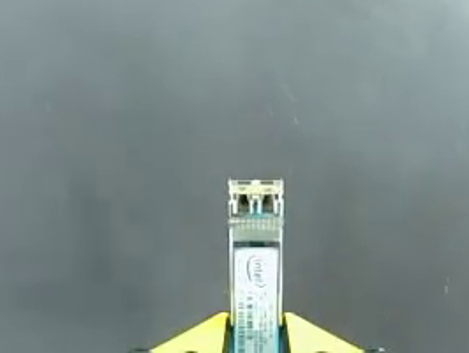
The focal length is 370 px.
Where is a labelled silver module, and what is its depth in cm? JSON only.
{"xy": [256, 223], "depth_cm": 10.2}
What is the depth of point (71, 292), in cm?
14.5
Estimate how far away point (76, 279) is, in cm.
14.7
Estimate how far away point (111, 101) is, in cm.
17.6
